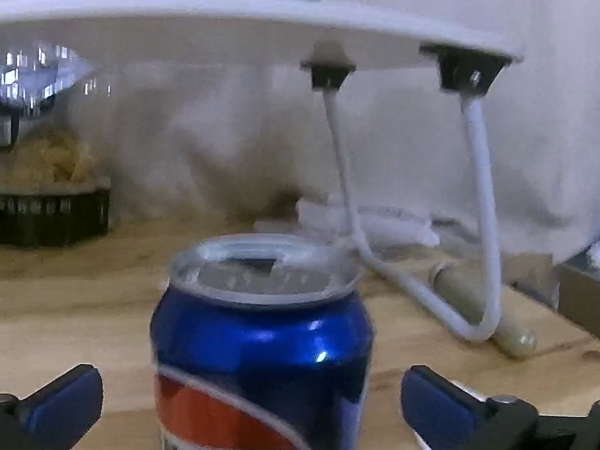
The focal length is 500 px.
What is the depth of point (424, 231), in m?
0.549
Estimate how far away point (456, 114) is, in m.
0.619
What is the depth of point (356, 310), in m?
0.126
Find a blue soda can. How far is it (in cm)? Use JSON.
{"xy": [261, 373], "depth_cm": 11.3}
